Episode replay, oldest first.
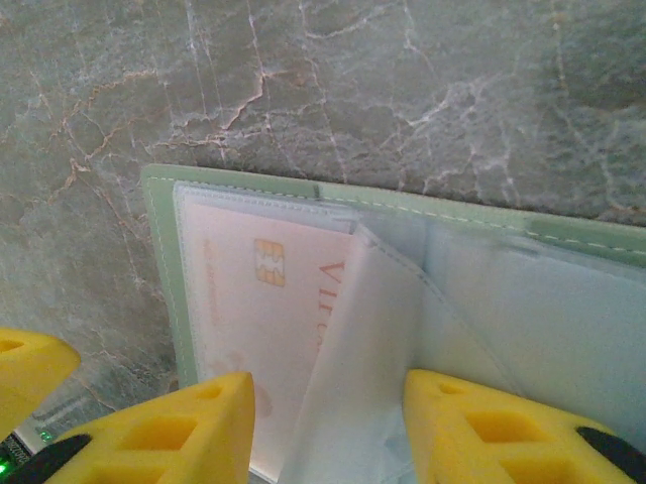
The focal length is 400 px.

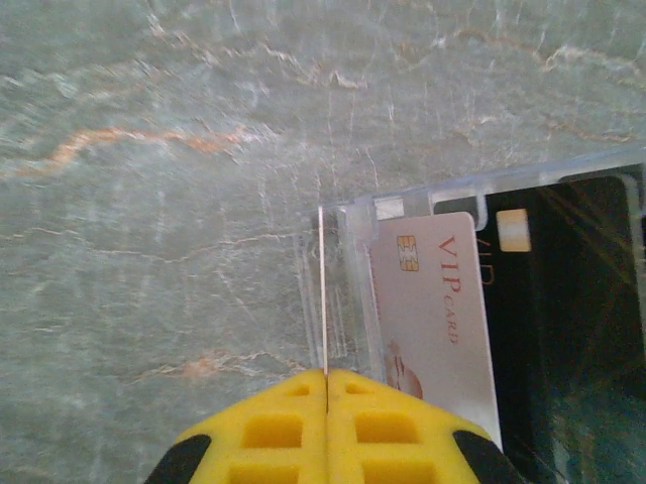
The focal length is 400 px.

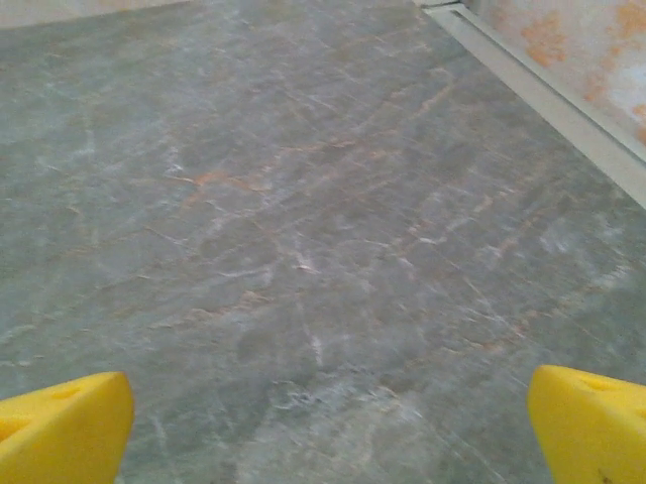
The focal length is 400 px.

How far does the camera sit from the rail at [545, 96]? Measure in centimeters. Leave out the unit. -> 29.1
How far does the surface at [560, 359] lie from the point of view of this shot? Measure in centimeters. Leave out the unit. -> 15.0
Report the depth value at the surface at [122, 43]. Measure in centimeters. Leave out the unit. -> 32.7
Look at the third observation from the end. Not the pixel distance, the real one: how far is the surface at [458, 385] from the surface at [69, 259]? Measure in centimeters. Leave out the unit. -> 18.2
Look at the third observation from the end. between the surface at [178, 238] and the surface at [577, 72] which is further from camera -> surface at [178, 238]
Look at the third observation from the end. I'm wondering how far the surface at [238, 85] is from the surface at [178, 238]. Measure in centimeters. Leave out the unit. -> 4.7
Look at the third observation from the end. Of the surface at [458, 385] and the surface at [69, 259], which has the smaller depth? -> surface at [458, 385]
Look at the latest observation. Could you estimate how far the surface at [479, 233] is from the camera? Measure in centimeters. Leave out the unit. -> 19.0
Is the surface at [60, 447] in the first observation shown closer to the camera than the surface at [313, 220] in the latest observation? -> yes
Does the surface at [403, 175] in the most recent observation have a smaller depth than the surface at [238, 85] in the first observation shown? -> no
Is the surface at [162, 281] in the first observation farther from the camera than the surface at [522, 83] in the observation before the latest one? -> no
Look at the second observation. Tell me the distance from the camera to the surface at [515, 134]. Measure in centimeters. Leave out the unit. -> 16.9
